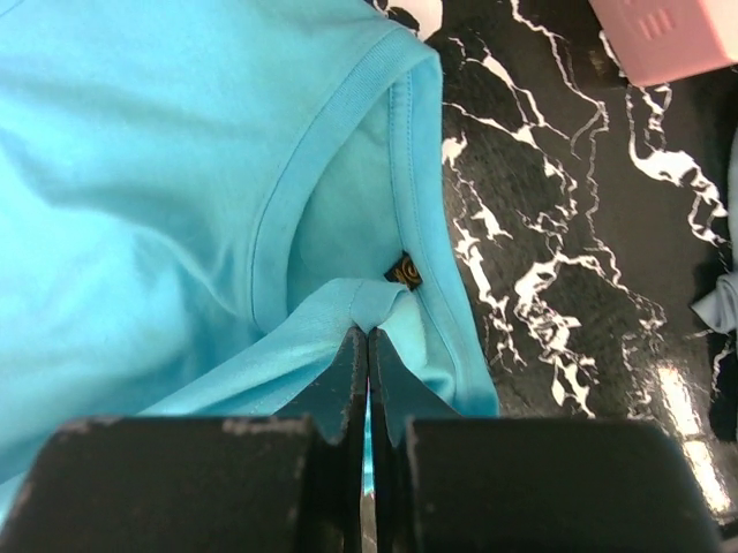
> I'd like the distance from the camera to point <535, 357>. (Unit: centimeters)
24.2
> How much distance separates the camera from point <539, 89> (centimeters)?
20.0
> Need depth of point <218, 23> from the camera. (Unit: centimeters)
18.3
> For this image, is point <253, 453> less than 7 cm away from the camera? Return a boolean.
True
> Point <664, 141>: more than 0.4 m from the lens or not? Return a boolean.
False
